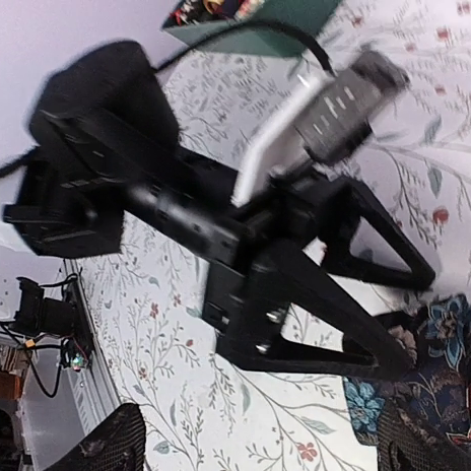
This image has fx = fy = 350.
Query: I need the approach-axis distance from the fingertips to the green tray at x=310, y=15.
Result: ~13 in
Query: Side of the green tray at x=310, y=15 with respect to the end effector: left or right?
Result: right
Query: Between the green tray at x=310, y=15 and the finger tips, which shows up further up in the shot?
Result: the green tray at x=310, y=15
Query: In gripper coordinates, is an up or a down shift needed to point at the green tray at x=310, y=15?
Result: up
